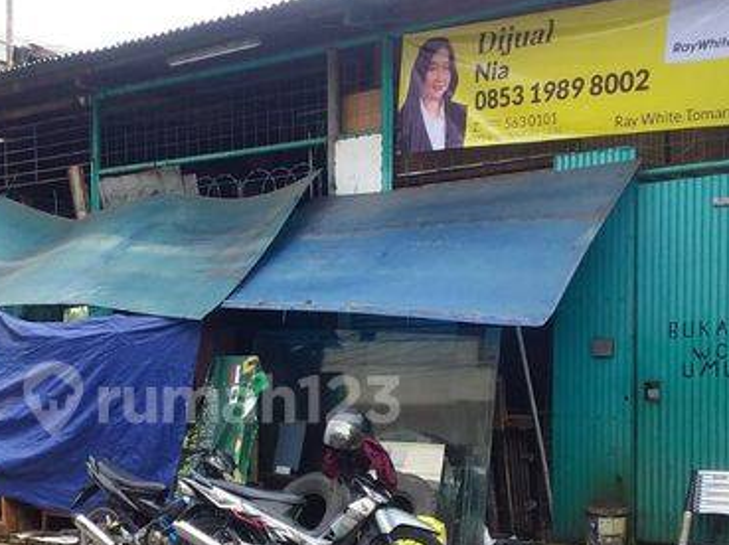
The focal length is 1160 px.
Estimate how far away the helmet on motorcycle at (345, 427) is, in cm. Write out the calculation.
Edge pixels: (323, 433), (372, 433)
Real size ≈ 33.4 cm
Size in the image = 372 − 323 = 49 px
Depth = focal length × real size / size in the image = 1160 × 33.4 / 49 = 790.7 cm
